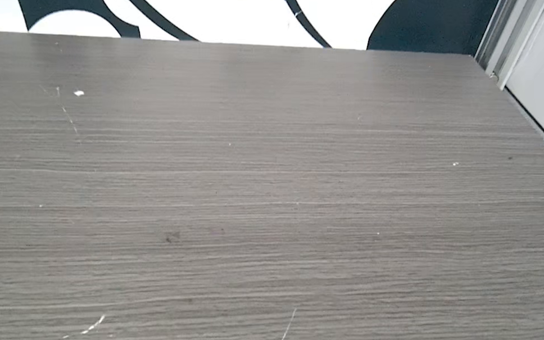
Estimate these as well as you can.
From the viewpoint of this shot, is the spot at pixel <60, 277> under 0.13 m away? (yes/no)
No.
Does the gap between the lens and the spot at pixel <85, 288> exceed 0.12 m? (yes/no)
Yes.
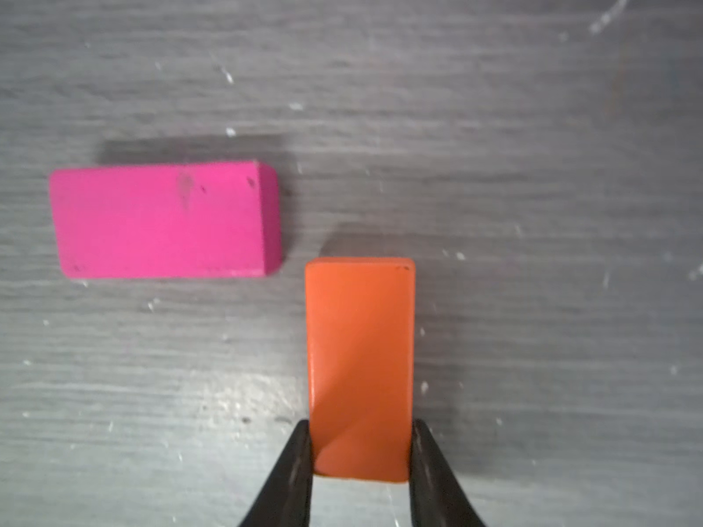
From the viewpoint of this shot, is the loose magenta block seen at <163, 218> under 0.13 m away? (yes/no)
Yes.
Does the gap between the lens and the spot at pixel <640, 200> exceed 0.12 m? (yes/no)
No.
